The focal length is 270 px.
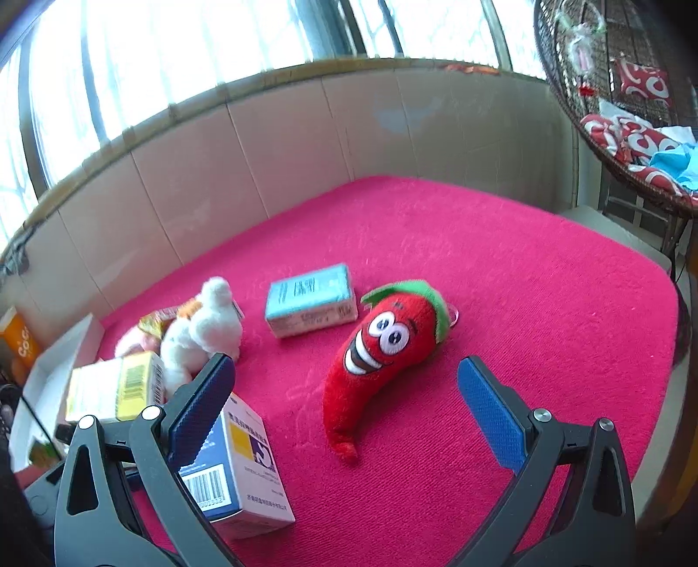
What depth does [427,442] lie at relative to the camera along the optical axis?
12.5 centimetres

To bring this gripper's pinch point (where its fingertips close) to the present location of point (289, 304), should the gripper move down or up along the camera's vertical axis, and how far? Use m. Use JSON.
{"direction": "up", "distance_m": 0.021}

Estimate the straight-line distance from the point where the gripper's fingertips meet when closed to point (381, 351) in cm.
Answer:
2.4

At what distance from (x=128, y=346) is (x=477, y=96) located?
1.016 meters

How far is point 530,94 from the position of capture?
742 mm

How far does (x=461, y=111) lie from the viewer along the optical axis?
24.33 inches

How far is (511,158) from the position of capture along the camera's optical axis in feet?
2.668

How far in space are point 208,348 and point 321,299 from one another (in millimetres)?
97

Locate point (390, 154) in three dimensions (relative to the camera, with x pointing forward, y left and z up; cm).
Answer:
(57.5, -10.6, 30.9)

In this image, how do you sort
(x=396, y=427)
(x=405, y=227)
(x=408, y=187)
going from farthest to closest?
1. (x=408, y=187)
2. (x=405, y=227)
3. (x=396, y=427)

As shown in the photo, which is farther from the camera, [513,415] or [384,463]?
[384,463]

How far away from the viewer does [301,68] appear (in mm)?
433

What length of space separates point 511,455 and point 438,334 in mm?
93

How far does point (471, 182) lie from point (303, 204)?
56.4cm

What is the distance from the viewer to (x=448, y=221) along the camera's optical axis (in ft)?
1.011

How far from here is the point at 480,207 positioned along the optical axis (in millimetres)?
314

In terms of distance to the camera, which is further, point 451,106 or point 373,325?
point 451,106

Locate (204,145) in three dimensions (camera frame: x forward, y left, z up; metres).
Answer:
(0.388, 0.254, 0.253)

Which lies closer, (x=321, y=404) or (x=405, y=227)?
(x=321, y=404)

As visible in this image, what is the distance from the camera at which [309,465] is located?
0.432 feet

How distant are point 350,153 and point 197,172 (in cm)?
31.5

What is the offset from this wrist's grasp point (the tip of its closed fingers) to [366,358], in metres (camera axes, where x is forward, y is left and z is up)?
(0.015, -0.011, -0.004)

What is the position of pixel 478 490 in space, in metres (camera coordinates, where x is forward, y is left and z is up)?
(0.093, -0.067, -0.103)

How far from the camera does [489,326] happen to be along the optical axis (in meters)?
0.174

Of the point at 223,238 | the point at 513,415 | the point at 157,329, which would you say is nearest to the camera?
the point at 513,415

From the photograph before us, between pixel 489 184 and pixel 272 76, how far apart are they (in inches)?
30.01

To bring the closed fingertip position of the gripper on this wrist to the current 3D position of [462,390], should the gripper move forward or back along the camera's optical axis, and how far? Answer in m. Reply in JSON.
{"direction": "back", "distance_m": 0.024}
